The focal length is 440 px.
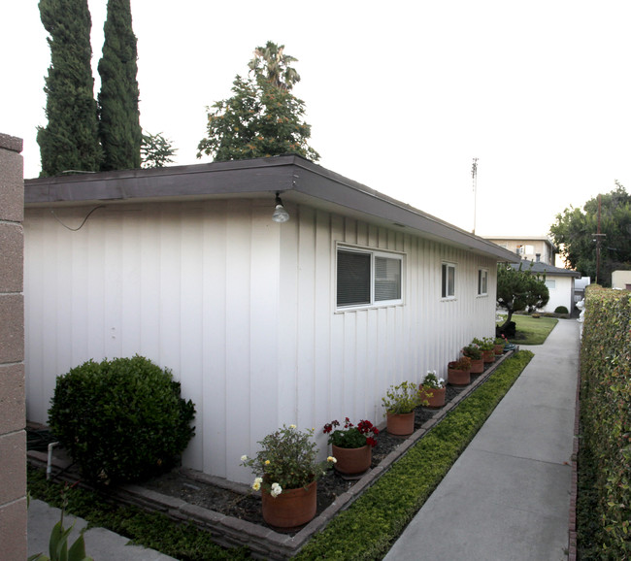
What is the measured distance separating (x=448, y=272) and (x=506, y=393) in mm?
2527

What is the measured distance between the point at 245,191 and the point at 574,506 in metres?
3.91

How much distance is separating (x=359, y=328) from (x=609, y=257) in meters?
38.8

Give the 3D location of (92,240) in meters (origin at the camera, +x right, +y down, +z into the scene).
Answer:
(-2.41, -0.44, 4.75)

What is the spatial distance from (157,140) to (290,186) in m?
15.8

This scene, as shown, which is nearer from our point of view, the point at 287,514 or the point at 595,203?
the point at 287,514

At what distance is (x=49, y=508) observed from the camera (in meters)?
3.67

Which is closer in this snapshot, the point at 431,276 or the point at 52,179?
the point at 52,179

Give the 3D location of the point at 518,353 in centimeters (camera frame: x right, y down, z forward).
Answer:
(591, 213, 1275)

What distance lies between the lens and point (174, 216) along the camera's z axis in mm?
4219

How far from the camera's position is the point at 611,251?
3603 cm

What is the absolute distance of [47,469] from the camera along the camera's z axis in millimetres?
4230

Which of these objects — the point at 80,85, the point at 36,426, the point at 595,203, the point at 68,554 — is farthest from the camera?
the point at 595,203

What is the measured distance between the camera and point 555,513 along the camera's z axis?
12.6 feet

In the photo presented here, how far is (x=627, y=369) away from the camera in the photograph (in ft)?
9.27

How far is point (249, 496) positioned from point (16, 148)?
10.5 feet

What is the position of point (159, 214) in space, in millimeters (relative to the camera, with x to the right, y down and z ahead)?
(-1526, -651, 4301)

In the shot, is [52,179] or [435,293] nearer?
[52,179]

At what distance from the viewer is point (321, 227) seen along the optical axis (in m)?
4.38

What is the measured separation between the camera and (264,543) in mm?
3098

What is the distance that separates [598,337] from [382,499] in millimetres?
3408

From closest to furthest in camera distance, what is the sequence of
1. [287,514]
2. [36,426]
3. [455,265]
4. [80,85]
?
[287,514] < [36,426] < [455,265] < [80,85]

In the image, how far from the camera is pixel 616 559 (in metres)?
2.23
